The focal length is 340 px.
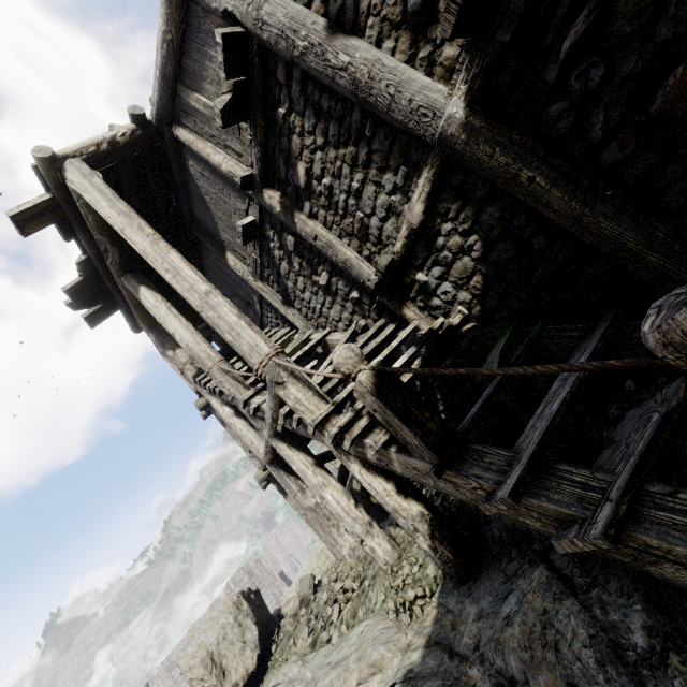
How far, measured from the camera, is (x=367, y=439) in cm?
346

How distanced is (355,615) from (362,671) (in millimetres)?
1721

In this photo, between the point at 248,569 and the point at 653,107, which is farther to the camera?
the point at 248,569

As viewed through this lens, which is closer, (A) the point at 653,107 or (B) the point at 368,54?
(A) the point at 653,107

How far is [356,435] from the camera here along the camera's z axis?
3.41m

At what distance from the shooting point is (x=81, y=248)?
719 cm

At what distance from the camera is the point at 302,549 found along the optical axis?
172ft

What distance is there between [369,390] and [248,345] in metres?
2.19

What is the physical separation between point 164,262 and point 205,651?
8.89m

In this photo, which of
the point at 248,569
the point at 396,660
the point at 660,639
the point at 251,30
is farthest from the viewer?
the point at 248,569

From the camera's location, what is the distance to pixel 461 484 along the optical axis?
2586mm

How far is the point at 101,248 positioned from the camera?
6922mm

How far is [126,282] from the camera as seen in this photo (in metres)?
7.44

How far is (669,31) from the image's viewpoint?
2.10 metres

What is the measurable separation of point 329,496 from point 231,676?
555cm

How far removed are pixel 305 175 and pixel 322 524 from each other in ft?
23.3

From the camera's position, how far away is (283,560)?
1971 inches

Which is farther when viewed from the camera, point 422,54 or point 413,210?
point 413,210

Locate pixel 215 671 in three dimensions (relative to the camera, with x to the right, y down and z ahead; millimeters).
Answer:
(-2861, 7313, 7660)

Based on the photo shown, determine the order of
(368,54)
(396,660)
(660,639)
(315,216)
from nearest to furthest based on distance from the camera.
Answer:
(660,639) → (368,54) → (396,660) → (315,216)

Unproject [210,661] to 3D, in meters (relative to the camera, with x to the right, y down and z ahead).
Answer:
(-3.00, 7.20, 7.77)

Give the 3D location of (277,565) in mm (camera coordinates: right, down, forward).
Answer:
(-9465, 31782, 49250)

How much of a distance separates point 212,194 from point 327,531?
7.77m
